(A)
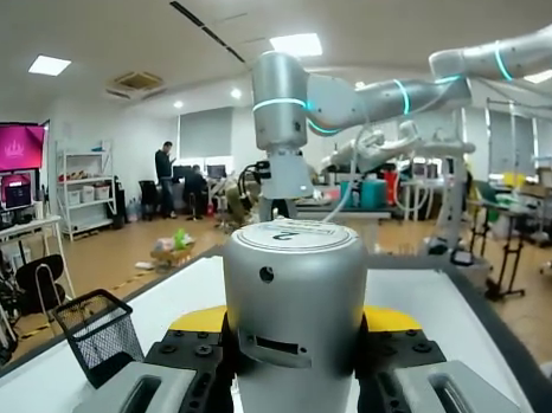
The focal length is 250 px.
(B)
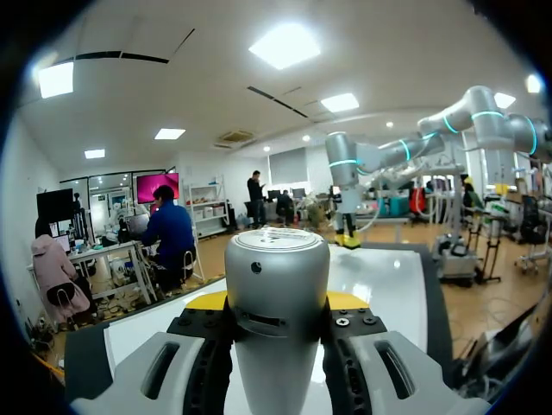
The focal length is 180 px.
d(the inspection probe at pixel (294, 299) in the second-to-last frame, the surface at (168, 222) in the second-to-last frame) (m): 5.0
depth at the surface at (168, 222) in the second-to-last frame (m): 4.6
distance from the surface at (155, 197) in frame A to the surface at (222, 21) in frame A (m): 3.8
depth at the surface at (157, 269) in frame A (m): 2.4
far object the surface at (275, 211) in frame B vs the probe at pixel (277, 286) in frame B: surface at (275, 211) in frame B
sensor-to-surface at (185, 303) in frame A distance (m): 0.4
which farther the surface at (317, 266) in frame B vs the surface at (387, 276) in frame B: surface at (387, 276) in frame B
